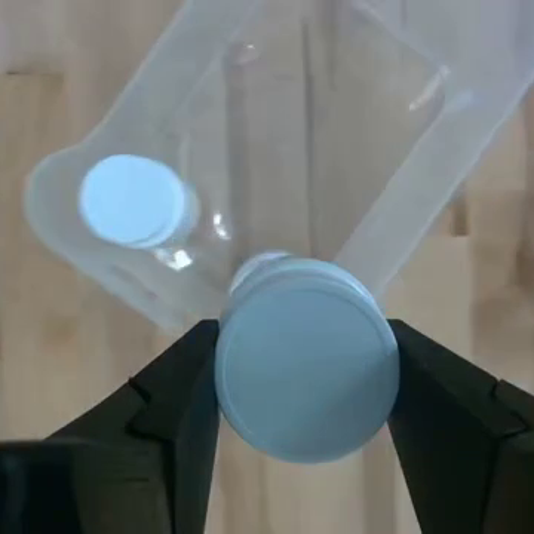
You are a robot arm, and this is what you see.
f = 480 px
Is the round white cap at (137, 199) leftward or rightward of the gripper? left
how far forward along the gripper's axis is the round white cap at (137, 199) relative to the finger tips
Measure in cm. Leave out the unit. 9.4
